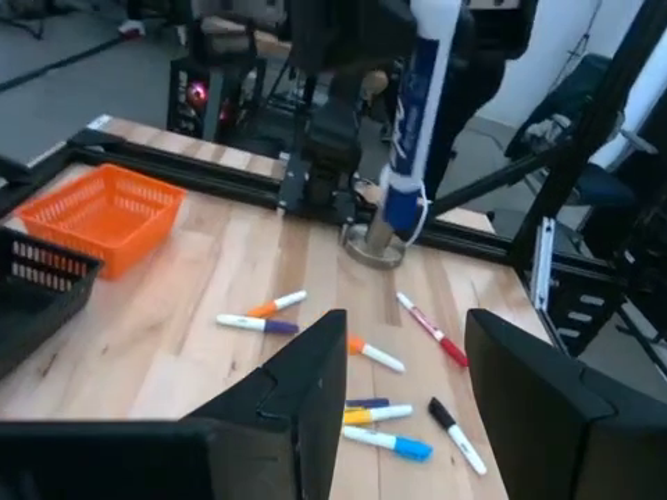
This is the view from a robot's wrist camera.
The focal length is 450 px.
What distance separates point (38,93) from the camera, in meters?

~2.774 meters

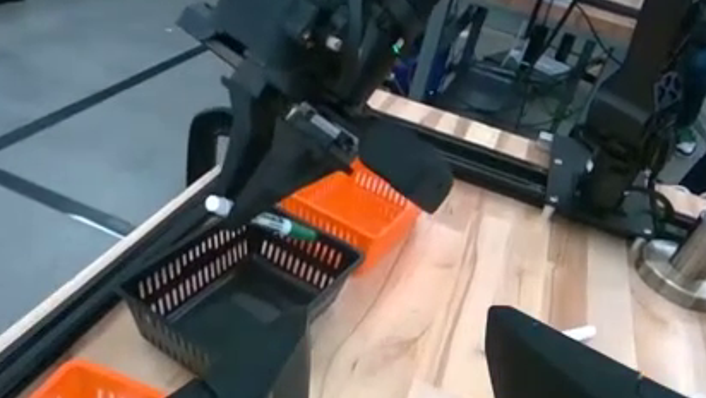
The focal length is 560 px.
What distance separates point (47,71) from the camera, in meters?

~2.596 meters

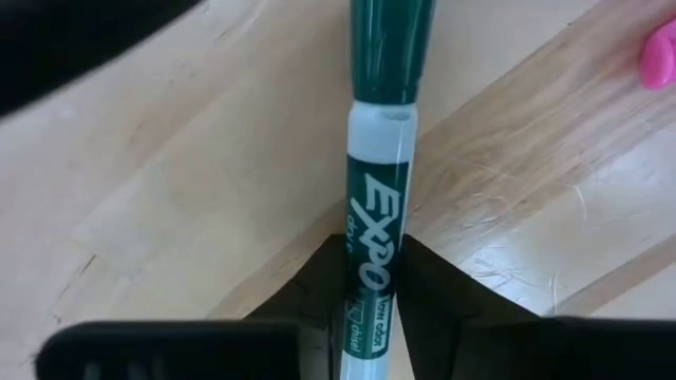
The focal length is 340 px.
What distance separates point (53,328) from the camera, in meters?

~0.097 meters

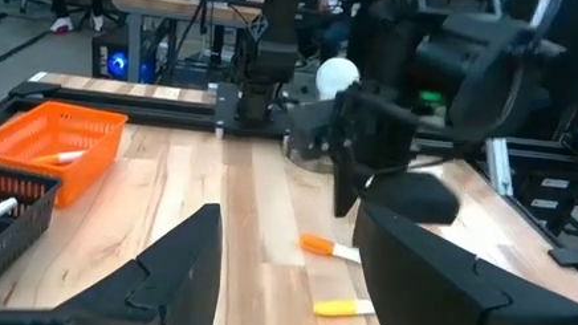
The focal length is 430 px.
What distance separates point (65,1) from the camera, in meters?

~3.616 meters

